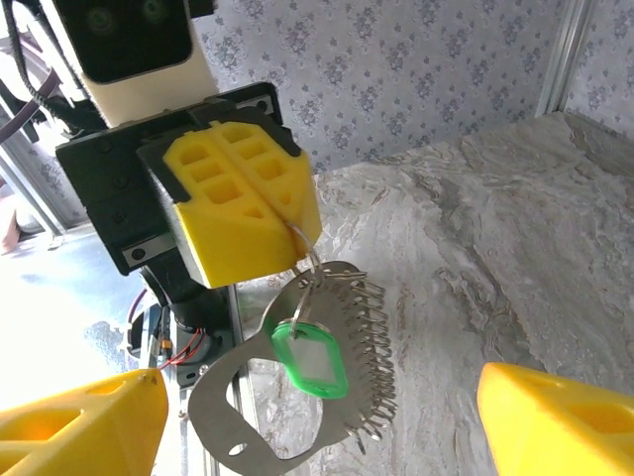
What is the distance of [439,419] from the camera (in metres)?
0.379

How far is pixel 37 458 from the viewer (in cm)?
5.7

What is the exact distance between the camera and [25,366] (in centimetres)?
49.0

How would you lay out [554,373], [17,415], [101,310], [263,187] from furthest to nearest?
[101,310] → [554,373] → [263,187] → [17,415]

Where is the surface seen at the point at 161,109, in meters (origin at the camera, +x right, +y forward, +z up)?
(-0.068, 0.168, 0.056)

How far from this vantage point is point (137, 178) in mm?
161

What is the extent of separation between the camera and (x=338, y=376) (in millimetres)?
135

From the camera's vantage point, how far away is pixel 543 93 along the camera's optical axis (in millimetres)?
822

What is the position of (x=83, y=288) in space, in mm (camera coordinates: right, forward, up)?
(-355, 580, -75)

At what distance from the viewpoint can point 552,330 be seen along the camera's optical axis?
432 mm

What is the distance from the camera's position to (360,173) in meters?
0.712

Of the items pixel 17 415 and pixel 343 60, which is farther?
pixel 343 60

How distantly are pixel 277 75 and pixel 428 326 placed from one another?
1.533ft

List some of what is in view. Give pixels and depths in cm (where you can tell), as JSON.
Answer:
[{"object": "flat silvery key", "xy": [249, 402], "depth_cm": 41.8}, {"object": "wire coil", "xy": [381, 347]}, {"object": "keyring", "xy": [311, 252]}, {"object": "green tag", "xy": [314, 360], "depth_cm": 13.1}]

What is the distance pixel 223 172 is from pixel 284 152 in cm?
2.3

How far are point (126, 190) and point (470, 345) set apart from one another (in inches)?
15.61

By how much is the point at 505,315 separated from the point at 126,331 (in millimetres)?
477

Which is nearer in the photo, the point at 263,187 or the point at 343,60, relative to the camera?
the point at 263,187
